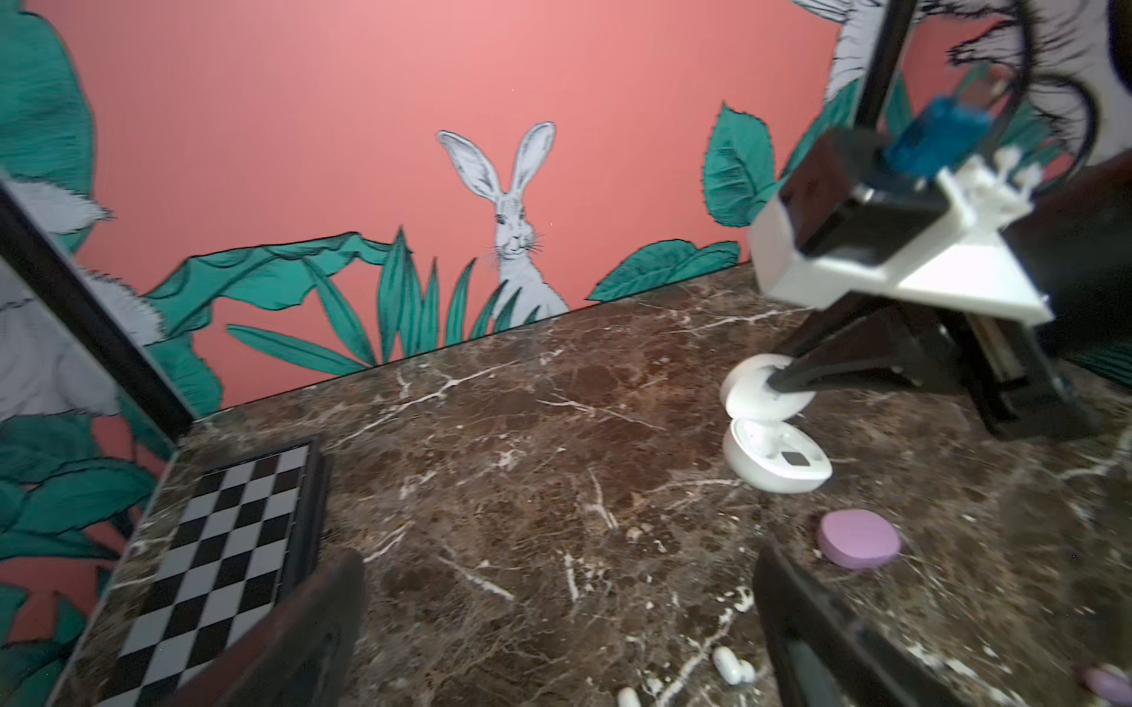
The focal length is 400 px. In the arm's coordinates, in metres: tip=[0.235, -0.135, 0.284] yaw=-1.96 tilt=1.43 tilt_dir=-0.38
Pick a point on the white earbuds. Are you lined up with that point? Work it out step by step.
White earbuds: pixel (732, 664)
Spot straight below the gripper: below the picture
Gap right in the picture ≈ 0.116 m
Gap up in the picture ≈ 0.063 m
Picture right, in the arm's axes = (cos(yaw), sin(yaw)) = (cos(-1.96), sin(-1.96)) = (-0.379, -0.925)
Picture up, in the arm's axes = (-sin(yaw), cos(yaw)) = (0.925, -0.379)
Move = gap right · picture right + gap up · picture up = 0.116 · (-0.379, -0.925) + 0.063 · (0.925, -0.379) = (0.014, -0.131) m
Goal = tip + move = (0.235, -0.135) + (0.014, -0.131) = (0.249, -0.266) m
Length of the move = √(0.014² + (-0.131)²) = 0.132 m
Lined up (within 0.02 m)? 0.132 ≥ 0.02, so no
